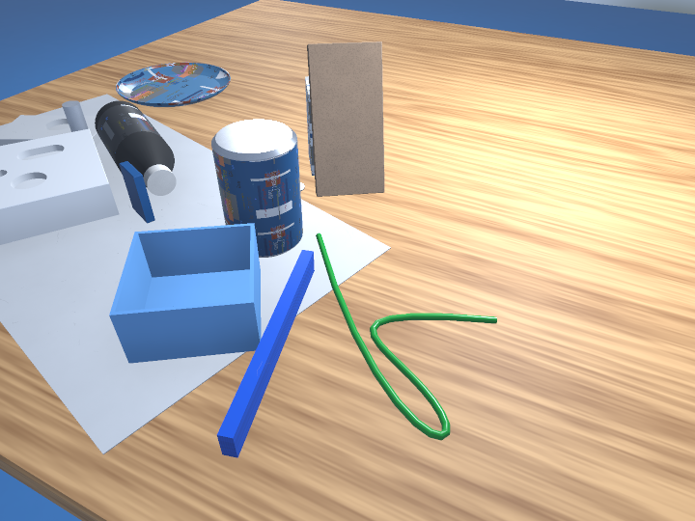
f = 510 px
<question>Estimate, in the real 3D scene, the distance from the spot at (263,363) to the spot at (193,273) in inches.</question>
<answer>5.7 inches</answer>
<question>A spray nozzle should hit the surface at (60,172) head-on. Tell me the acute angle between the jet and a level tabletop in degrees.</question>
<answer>90 degrees</answer>
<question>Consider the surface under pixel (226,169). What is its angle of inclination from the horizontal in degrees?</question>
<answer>90 degrees</answer>
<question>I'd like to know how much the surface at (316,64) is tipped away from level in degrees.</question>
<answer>68 degrees</answer>
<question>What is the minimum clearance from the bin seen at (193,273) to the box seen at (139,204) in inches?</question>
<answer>3.5 inches</answer>
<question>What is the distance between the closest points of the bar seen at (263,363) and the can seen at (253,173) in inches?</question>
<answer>1.1 inches</answer>
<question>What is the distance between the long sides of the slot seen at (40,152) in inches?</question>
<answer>1.0 inches</answer>
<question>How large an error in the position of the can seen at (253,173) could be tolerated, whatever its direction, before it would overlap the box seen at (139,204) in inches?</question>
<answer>3.3 inches</answer>
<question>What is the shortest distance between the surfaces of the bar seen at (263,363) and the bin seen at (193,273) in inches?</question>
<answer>0.2 inches</answer>
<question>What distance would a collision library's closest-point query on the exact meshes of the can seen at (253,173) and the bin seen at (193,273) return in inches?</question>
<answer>0.5 inches</answer>
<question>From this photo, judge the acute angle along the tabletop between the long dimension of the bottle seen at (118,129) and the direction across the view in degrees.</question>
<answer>57 degrees</answer>
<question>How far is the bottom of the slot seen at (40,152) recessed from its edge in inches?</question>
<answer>0.3 inches</answer>
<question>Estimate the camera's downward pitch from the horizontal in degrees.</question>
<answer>40 degrees</answer>
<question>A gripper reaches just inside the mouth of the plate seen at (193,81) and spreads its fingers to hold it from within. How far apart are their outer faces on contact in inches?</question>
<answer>6.7 inches</answer>
